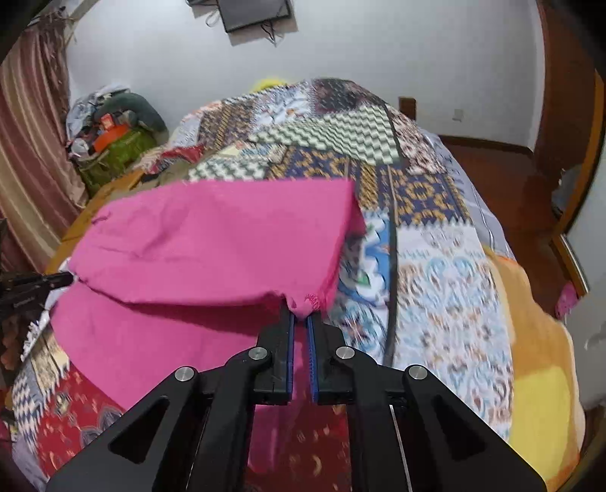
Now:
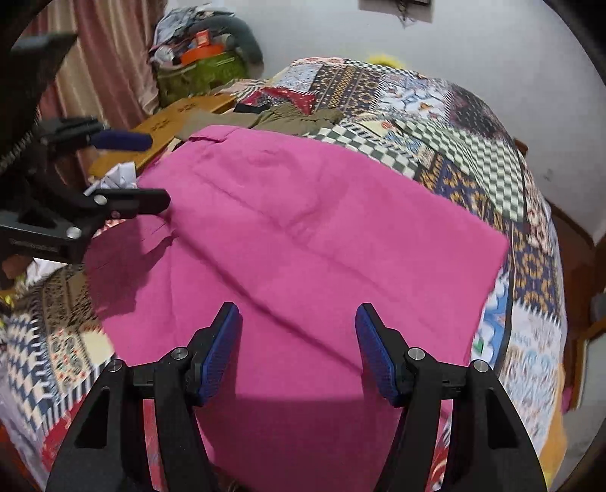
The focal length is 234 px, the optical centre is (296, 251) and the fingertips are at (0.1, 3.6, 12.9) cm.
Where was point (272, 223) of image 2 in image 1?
[135, 256]
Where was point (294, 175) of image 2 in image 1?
[148, 219]
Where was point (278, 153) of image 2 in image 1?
[140, 208]
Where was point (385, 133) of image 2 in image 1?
[239, 152]
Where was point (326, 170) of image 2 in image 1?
[170, 206]
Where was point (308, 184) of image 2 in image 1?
[156, 221]
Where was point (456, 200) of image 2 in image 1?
[312, 174]
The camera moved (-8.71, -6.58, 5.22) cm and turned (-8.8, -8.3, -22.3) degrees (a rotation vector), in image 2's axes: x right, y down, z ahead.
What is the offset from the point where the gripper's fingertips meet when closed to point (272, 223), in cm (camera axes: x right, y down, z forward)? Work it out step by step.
In image 1: (135, 256)
Lens distortion: too large to triangulate
Depth ≈ 14.8 cm
Right of the camera = (x - centre x) × depth / focal length = (272 - 296) × 14.8 / 234 = -1.5 cm
Down from the camera = (y - centre y) × depth / focal length = (223 - 251) × 14.8 / 234 = -1.8 cm
Offset = (right, down, depth) - fingertips = (-1.5, -1.8, 14.8) - (0.1, 3.6, 12.9) = (-1.6, -5.4, 1.9) cm
Between the fingers? no
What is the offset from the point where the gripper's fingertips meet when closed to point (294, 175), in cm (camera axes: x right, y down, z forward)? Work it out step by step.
In image 1: (148, 219)
Lens distortion: too large to triangulate
Depth ≈ 16.4 cm
Right of the camera ≈ -0.1 cm
Down from the camera ≈ -5.6 cm
Offset = (right, down, depth) - fingertips = (-0.1, -5.6, 16.4) - (0.1, 3.6, 12.9) = (-0.2, -9.2, 3.5) cm
Between the fingers? no
